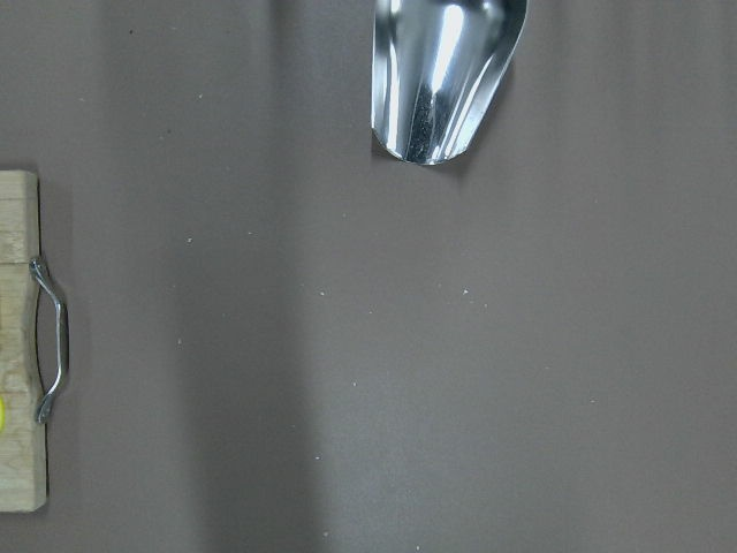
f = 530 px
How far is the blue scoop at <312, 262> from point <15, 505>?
No blue scoop in view, so I can't say.

How far away from the viewer does point <598, 328> sit?
I'd estimate 0.384 metres.

How far away from the viewer does point <471, 384> sit?
Somewhere near 0.385 metres.

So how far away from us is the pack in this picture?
No pack in view, so I can't say.

